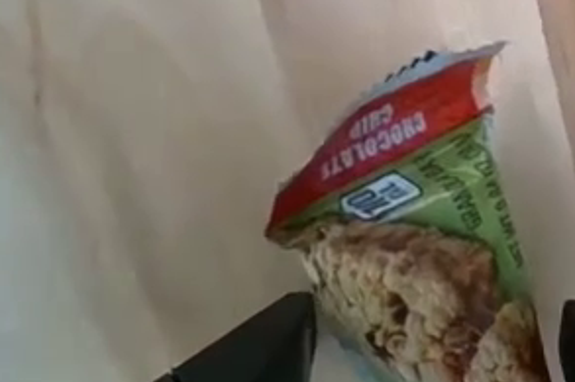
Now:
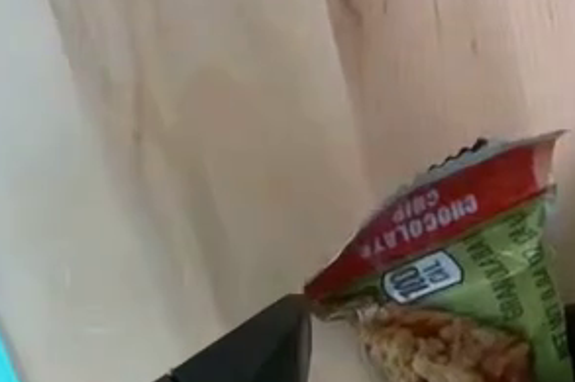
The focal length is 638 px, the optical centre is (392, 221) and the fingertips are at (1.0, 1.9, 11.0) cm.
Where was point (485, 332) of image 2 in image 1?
[450, 241]
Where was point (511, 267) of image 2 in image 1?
[466, 179]
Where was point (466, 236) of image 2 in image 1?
[416, 157]
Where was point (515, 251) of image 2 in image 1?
[467, 166]
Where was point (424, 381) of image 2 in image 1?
[397, 296]
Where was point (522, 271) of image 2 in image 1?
[477, 182]
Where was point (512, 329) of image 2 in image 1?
[475, 238]
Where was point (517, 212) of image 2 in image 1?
[460, 133]
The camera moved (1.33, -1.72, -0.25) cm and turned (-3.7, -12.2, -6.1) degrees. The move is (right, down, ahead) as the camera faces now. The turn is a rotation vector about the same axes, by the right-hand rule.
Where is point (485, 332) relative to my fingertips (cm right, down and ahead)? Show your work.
In image 1: (450, 241)
Lens distortion: small
With the camera's turn undone = (450, 241) rotated by (3.7, 12.2, 6.1) degrees = (591, 213)
Disparity in y = 213 - 332 = -119 px
Pixels from centre = 213 - 221 = -8 px
Depth = (focal length * move down - pixels from centre * move ahead) / disparity = (638 * (-1.72) - (-8) * (-0.25)) / (-119) = (-1097.36 - 2) / (-119) = -1099.36 / (-119) = 9.2 cm
Right of the camera = (x - centre x) * depth / focal length = (485 - 392) * 9.2 / 638 = 1.3 cm
Down from the camera = (y - centre y) * depth / focal length = (332 - 221) * 9.2 / 638 = 1.6 cm
From the fingertips = (right, down, depth) - fingertips = (1.3, 1.6, 9.2) - (1.0, 1.9, 11.0) = (0.3, -0.3, -1.8) cm
Is that point where the fingertips would close? yes
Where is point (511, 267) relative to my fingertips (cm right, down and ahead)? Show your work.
In image 1: (466, 179)
Lens distortion: small
With the camera's turn undone = (466, 179) rotated by (3.7, 12.2, 6.1) degrees = (617, 150)
Disparity in y = 150 - 267 = -117 px
Pixels from centre = 150 - 221 = -71 px
Depth = (focal length * move down - pixels from centre * move ahead) / disparity = (638 * (-1.72) - (-71) * (-0.25)) / (-117) = (-1097.36 - 17.75) / (-117) = -1115.11 / (-117) = 9.5 cm
Right of the camera = (x - centre x) * depth / focal length = (511 - 392) * 9.5 / 638 = 1.8 cm
Down from the camera = (y - centre y) * depth / focal length = (267 - 221) * 9.5 / 638 = 0.7 cm
From the fingertips = (right, down, depth) - fingertips = (1.8, 0.7, 9.5) - (1.0, 1.9, 11.0) = (0.8, -1.2, -1.5) cm
Is that point where the fingertips would close? maybe
